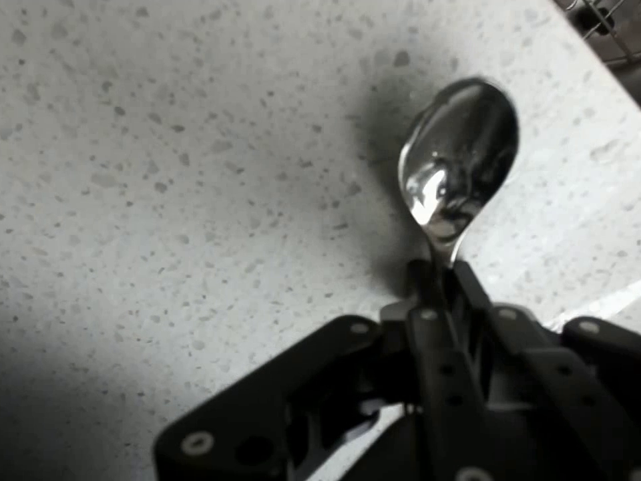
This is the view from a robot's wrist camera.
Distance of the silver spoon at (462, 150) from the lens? Roughly 13.1 centimeters
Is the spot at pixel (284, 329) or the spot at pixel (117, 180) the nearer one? The spot at pixel (117, 180)
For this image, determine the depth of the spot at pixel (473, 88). Roughly 13.0 centimeters
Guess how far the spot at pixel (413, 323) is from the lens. Roughly 12.4 centimeters
